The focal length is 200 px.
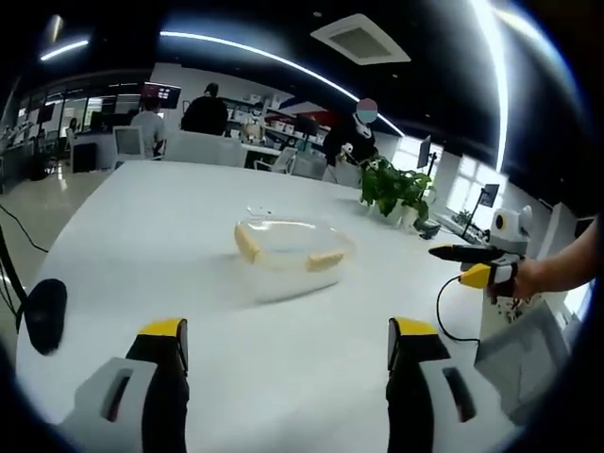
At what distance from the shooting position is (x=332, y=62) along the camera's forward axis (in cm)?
304.3

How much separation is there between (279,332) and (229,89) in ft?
18.84

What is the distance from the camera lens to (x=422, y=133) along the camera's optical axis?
4269 mm

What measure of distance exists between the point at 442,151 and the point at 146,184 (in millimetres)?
6000

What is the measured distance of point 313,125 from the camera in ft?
13.67

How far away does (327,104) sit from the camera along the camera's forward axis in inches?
188.81

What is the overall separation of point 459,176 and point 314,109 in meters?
4.42

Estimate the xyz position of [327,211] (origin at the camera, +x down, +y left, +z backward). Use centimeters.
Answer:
(-5.6, -11.2, -70.9)

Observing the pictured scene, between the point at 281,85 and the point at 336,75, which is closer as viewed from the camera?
the point at 336,75

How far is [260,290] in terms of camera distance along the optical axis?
0.867ft

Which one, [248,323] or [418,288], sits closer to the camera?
[248,323]

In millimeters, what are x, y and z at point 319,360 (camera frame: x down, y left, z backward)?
(145, -25, -183)

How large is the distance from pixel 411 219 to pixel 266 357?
0.83 m

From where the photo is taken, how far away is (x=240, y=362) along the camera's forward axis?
15.6 cm

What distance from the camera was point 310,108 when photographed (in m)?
5.01

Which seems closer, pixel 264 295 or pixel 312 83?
pixel 264 295

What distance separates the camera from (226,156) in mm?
1008

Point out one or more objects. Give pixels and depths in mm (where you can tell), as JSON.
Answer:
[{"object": "clear plastic food container", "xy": [288, 258]}, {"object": "white counter", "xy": [142, 245], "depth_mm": 253}, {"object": "potted plant", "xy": [396, 189], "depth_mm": 738}]
